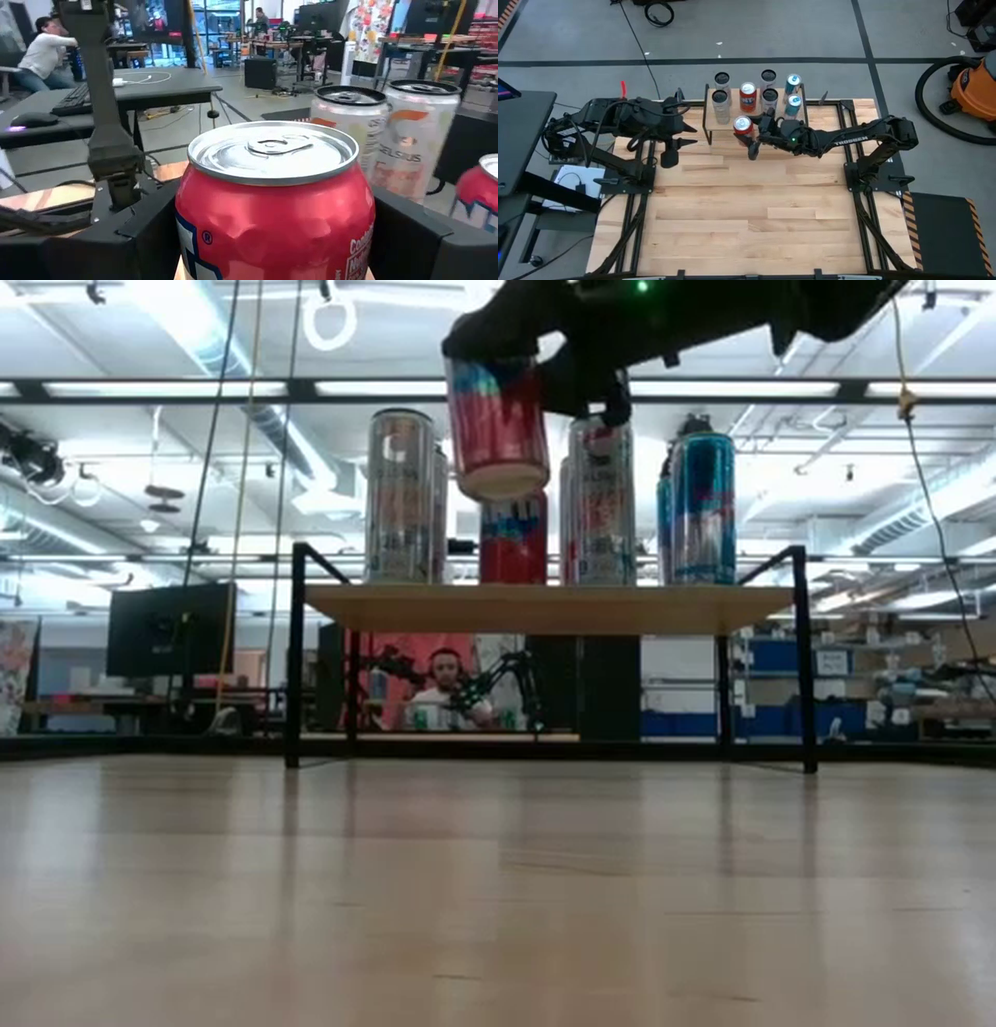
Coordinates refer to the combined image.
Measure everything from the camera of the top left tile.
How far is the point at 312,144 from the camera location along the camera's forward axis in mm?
85

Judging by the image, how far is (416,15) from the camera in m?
2.392

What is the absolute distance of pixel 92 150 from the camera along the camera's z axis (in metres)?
0.431

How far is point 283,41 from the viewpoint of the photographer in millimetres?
4703

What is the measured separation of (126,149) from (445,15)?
2.668 metres

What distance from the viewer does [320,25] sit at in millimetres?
4503

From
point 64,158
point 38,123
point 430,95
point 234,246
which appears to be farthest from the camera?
point 64,158

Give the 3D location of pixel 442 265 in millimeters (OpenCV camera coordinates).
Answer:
(47, 29, 59)

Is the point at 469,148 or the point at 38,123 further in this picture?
the point at 469,148

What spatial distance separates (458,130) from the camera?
1.914 metres

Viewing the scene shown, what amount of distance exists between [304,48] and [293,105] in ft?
4.467

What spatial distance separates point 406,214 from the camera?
0.070 meters

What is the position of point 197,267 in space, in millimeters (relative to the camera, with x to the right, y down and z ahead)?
(-14, 36, 72)

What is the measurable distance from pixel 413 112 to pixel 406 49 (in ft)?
9.497

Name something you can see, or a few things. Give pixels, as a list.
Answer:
- person (43, 51)

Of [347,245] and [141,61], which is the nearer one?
[347,245]

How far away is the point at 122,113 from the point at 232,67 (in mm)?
5388

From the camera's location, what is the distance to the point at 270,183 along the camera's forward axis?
63 mm
